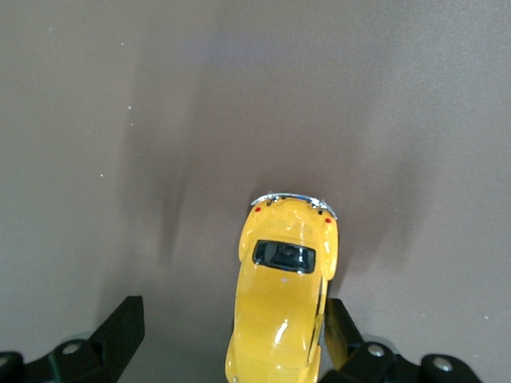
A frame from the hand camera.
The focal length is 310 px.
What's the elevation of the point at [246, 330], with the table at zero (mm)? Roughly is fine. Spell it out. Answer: thirty-three millimetres
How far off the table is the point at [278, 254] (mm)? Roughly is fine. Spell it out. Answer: twenty-eight millimetres
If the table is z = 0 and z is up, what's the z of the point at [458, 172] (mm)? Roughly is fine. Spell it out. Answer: zero millimetres
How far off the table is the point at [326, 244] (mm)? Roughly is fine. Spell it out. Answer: nineteen millimetres
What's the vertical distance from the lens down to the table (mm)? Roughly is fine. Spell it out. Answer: one hundred fifty-three millimetres
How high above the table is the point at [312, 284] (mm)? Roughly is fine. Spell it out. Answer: thirty millimetres
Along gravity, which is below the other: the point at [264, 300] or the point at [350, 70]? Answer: the point at [350, 70]
